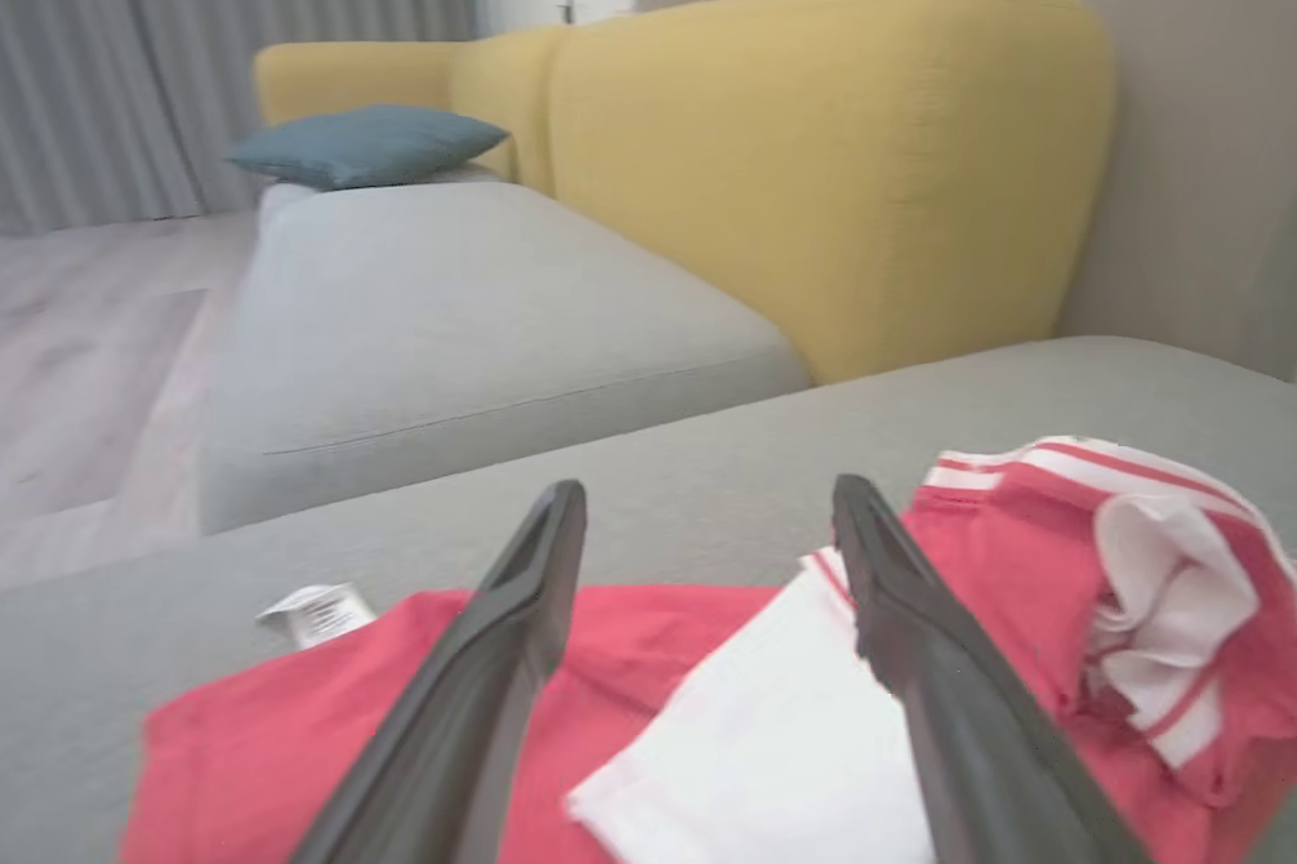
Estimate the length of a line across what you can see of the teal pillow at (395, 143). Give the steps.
Physical size ≈ 65.1 cm
Edges: (228, 156), (507, 136)
Apparent size = √((507 - 228)² + (156 - 136)²) = 280 px
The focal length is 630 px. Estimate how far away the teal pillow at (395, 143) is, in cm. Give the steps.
Distance from the camera = focal length · physical size / apparent size = 630 · 65.1 / 280 = 146.5 cm
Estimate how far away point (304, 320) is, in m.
0.624
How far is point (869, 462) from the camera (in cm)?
36.9
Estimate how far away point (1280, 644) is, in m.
0.165
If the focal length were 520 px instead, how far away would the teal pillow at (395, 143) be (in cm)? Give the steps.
Distance from the camera = focal length · physical size / apparent size = 520 · 65.1 / 280 = 120.9 cm
